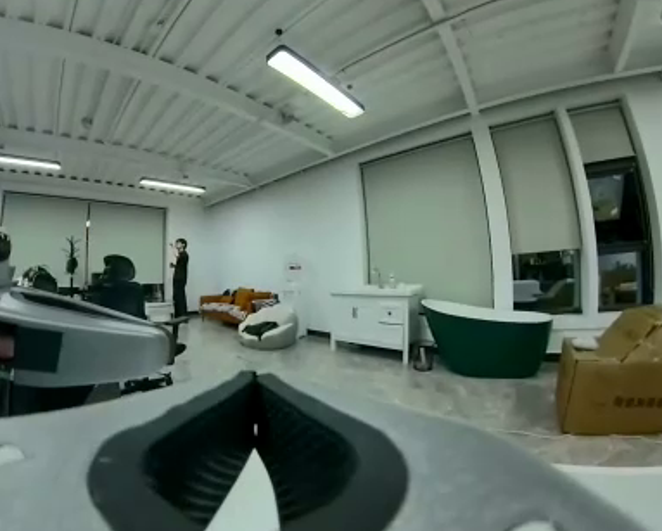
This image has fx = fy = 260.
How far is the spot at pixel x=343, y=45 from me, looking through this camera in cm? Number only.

189

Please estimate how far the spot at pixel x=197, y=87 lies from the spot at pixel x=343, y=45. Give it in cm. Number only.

138

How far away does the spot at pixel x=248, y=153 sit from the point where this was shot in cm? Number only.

377

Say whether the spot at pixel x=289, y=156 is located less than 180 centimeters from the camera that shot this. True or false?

False

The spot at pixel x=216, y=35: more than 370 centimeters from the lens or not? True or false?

False

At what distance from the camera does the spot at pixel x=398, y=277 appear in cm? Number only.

361

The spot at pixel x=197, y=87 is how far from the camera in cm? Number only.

188

